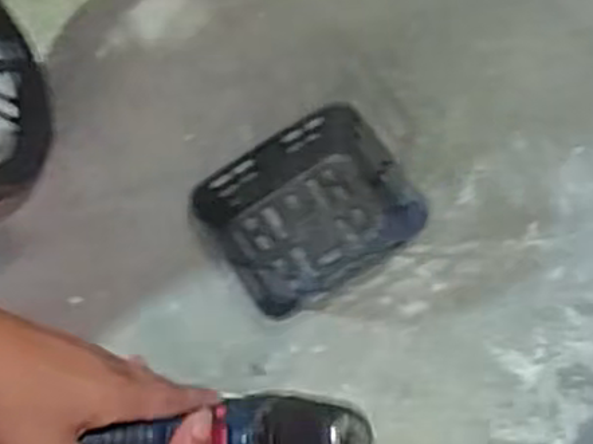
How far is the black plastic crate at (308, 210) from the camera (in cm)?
145.1
